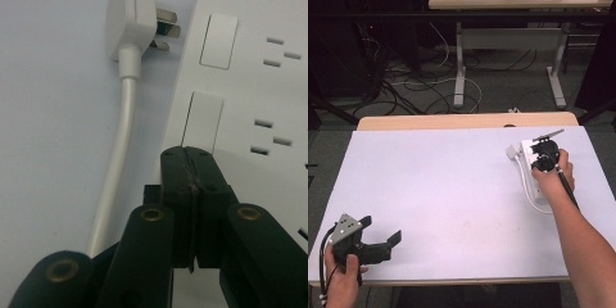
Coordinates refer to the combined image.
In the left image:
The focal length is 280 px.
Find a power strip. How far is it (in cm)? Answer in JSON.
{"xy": [277, 116], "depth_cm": 12.4}
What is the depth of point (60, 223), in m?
0.14
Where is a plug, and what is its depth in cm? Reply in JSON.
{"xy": [135, 21], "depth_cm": 12.9}
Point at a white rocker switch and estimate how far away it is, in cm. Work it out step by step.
Location: (202, 122)
Opposite edges: (188, 118), (217, 125)
Size in the image = √((217 − 188)² + (125 − 118)²) = 30 px
Actual size ≈ 1.4 cm
Depth = focal length × actual size / size in the image = 280 × 1.4 / 30 = 13.1 cm
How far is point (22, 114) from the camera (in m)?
0.15
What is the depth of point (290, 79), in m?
0.13
